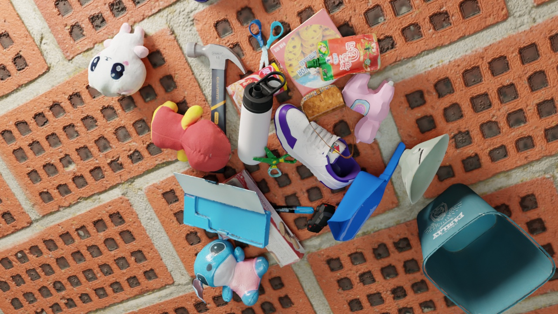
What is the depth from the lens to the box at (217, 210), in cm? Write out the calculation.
Edges: (175, 173), (267, 244)
True span across the line of sight ~ 28.6 cm
Span in the image = sqrt((267 - 175)**2 + (244 - 173)**2) = 116 px
Focal length ~ 400 px
Depth = focal length * true span / span in the image = 400 * 28.6 / 116 = 98.6 cm
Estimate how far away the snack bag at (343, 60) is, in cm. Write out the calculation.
Edges: (305, 64), (379, 49)
True span across the line of sight ~ 15.8 cm
Span in the image = sqrt((379 - 305)**2 + (64 - 49)**2) = 76 px
Depth = focal length * true span / span in the image = 400 * 15.8 / 76 = 83.2 cm
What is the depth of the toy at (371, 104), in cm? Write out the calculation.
Edges: (367, 73), (367, 143)
True span across the line of sight ~ 15.7 cm
Span in the image = 143 - 73 = 70 px
Depth = focal length * true span / span in the image = 400 * 15.7 / 70 = 89.7 cm
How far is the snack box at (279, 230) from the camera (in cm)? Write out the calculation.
Edges: (232, 176), (296, 262)
True span across the line of sight ~ 27.3 cm
Span in the image = sqrt((296 - 232)**2 + (262 - 176)**2) = 107 px
Depth = focal length * true span / span in the image = 400 * 27.3 / 107 = 102.1 cm
